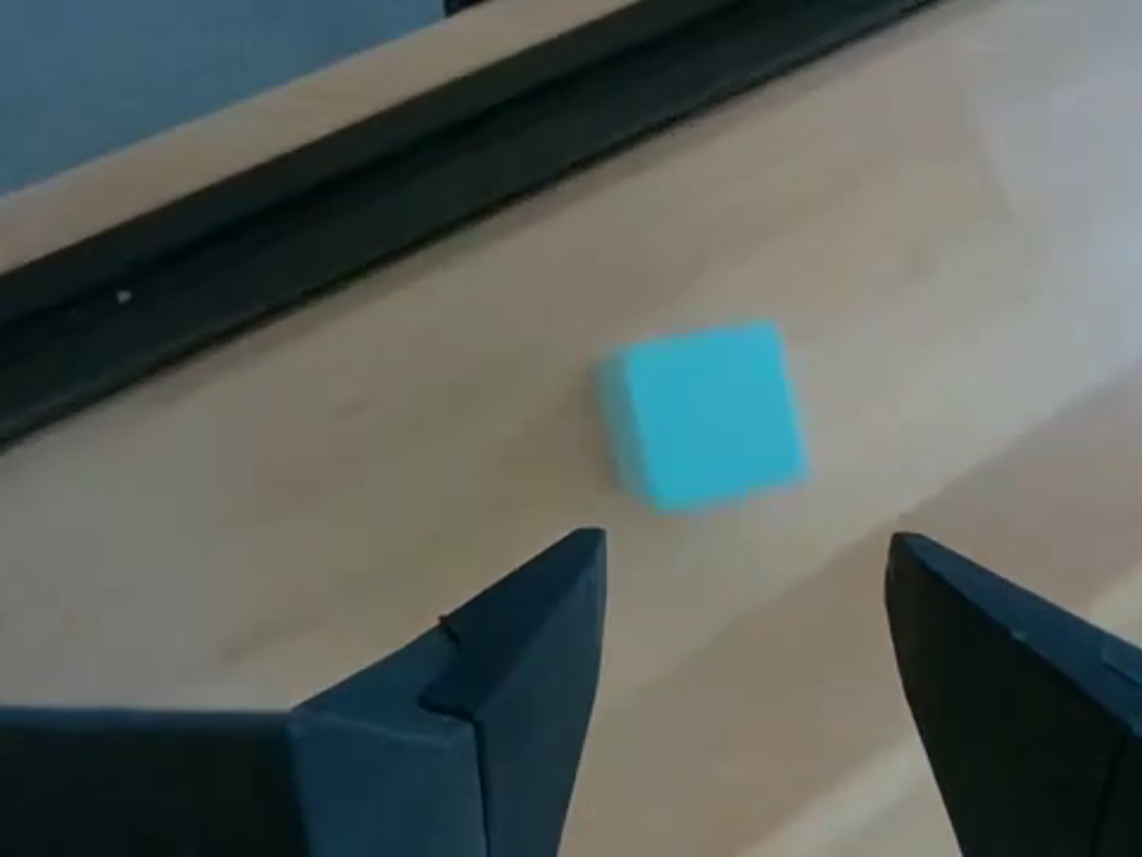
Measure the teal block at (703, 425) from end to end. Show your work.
Physical span ~ 3.1 cm
Endpoints: (683, 333), (720, 500)
Span in the image = sqrt((720 - 683)**2 + (500 - 333)**2) = 171 px
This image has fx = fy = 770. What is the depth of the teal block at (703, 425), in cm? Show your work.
Distance from the camera = focal length * physical span / span in the image = 770 * 3.1 / 171 = 14.0 cm
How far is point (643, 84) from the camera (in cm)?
14.7
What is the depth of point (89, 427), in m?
0.132
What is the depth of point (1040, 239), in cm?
18.7
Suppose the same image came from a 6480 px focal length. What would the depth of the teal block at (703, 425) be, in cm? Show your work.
Distance from the camera = focal length * physical span / span in the image = 6480 * 3.1 / 171 = 117.5 cm
